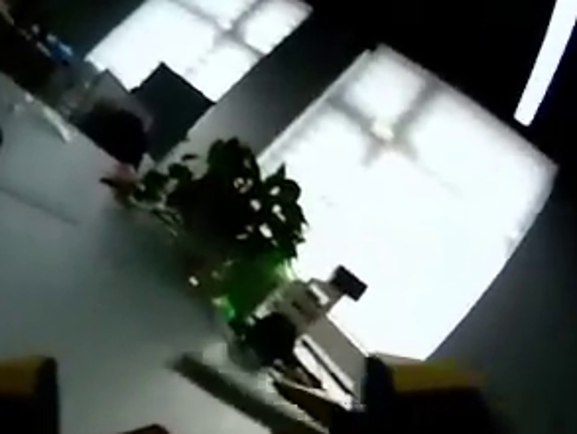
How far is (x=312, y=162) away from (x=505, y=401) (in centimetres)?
200.1

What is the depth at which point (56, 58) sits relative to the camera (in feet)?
8.554

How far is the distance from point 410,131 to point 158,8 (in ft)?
9.037

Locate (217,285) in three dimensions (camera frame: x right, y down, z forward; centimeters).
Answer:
(-16.6, 16.3, 96.7)

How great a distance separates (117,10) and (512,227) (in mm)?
4280

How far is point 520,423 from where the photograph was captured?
76.93 inches

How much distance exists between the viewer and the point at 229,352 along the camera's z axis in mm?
736

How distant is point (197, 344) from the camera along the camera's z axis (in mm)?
625

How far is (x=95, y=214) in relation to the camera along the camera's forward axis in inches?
27.18

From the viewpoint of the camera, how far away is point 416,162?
8.543 ft

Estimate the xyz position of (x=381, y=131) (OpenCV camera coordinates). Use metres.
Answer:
(0.641, -0.566, 2.721)

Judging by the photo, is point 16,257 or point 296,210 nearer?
point 16,257

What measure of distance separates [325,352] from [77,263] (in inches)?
82.84

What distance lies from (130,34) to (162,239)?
3.312 meters

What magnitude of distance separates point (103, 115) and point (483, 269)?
2.261 metres

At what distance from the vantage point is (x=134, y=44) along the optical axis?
3.448 meters

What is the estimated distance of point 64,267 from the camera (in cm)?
42.7

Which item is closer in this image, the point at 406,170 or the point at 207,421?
the point at 207,421

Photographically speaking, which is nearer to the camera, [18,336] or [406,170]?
[18,336]

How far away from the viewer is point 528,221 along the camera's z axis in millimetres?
2326

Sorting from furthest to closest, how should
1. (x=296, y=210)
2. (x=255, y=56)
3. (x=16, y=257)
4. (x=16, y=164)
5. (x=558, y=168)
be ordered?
(x=255, y=56) > (x=558, y=168) > (x=296, y=210) > (x=16, y=164) > (x=16, y=257)

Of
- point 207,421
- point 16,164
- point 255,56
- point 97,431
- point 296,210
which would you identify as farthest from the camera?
point 255,56

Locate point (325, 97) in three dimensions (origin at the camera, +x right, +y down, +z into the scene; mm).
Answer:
(285, -847, 2883)
